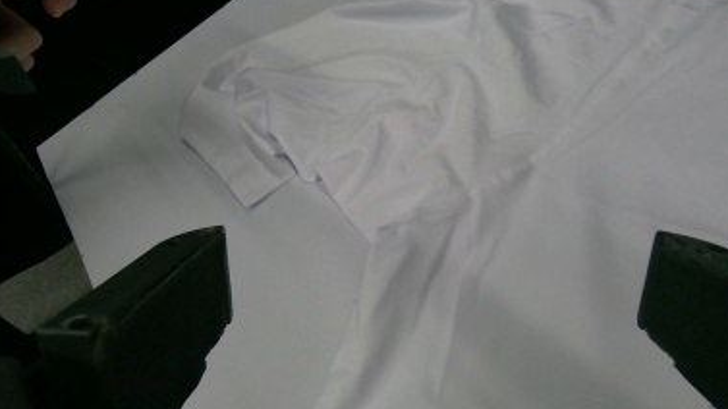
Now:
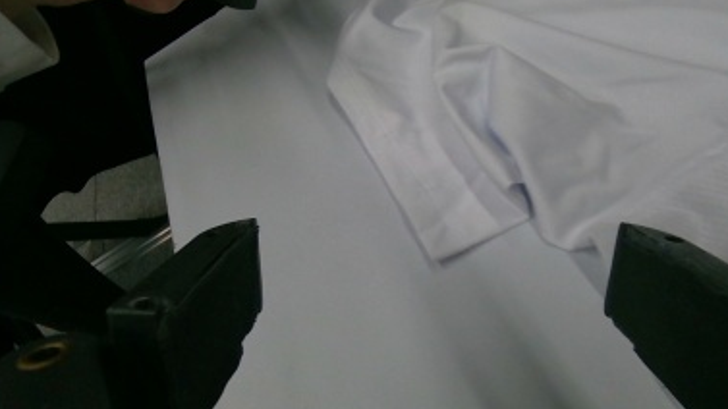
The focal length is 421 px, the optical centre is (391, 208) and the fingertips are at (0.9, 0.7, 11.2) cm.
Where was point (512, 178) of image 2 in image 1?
[276, 151]
